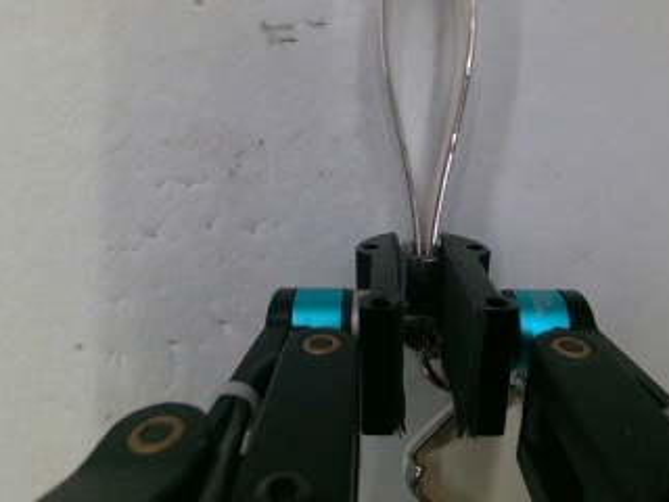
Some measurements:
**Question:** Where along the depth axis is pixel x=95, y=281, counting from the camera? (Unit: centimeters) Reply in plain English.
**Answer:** Pixel x=95, y=281 has a depth from the camera of 12.2 cm.

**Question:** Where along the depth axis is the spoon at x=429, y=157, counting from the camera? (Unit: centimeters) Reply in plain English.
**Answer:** The spoon at x=429, y=157 has a depth from the camera of 11.0 cm.

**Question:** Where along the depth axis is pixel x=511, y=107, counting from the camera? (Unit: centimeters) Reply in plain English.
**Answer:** Pixel x=511, y=107 has a depth from the camera of 10.6 cm.

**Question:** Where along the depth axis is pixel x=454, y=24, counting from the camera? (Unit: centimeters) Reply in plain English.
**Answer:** Pixel x=454, y=24 has a depth from the camera of 10.6 cm.

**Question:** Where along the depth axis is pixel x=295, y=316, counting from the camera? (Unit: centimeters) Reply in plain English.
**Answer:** Pixel x=295, y=316 has a depth from the camera of 7.8 cm.

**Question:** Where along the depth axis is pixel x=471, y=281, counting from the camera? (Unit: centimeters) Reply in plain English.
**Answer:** Pixel x=471, y=281 has a depth from the camera of 7.7 cm.

